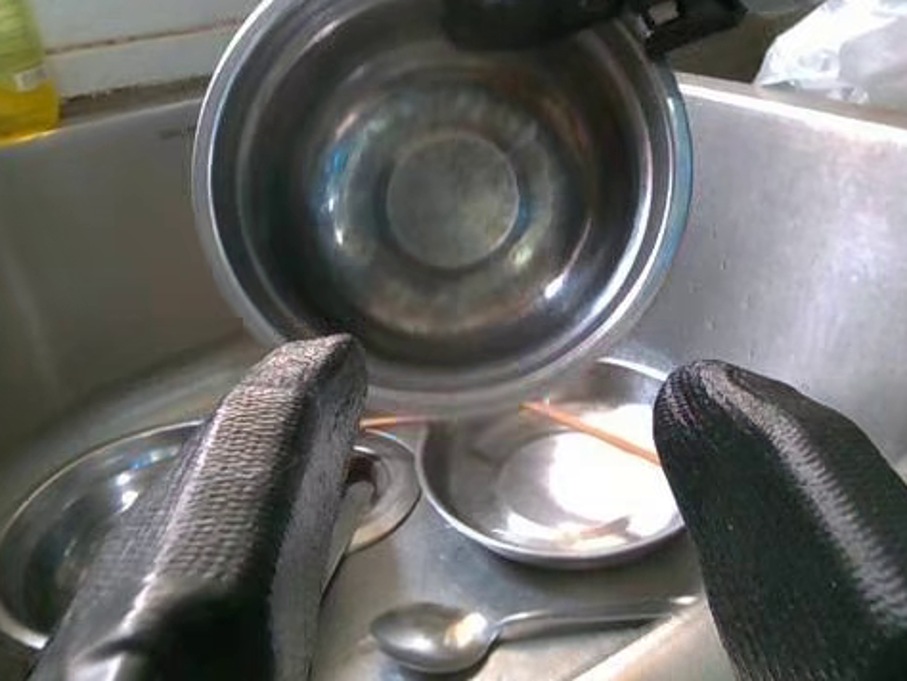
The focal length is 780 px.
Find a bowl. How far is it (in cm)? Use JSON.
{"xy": [448, 192], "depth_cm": 30.3}
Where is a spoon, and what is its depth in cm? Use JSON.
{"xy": [462, 630], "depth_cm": 35.4}
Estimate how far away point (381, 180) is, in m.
0.299
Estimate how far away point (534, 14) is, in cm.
23.0
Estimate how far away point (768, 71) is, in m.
0.413
